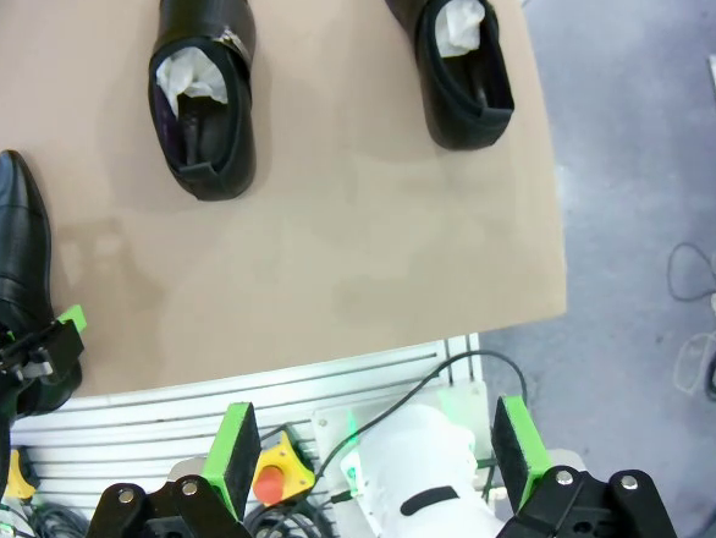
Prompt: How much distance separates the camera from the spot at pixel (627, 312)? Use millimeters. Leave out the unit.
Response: 1416

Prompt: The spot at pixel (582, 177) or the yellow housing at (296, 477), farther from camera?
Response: spot at pixel (582, 177)

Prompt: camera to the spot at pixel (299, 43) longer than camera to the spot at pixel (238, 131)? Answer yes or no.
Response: Yes.

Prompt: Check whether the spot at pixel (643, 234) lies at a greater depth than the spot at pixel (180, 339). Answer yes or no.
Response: Yes.

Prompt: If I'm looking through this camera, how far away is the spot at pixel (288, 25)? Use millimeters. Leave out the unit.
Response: 385

